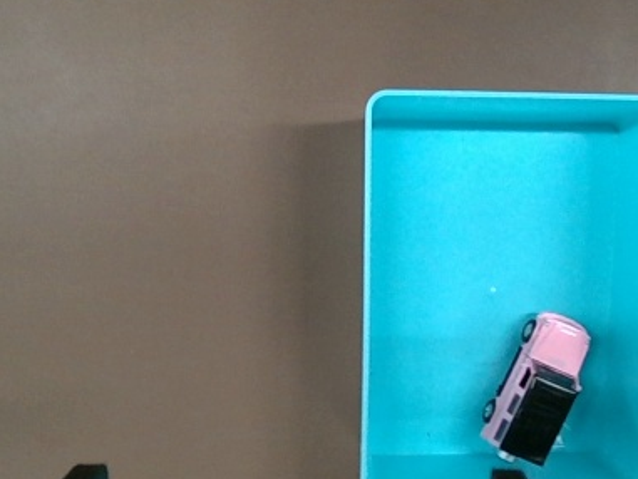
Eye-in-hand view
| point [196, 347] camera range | 55.4 cm |
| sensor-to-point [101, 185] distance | 54.5 cm |
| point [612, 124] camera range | 53.7 cm |
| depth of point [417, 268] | 55.1 cm |
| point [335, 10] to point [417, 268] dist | 22.5 cm |
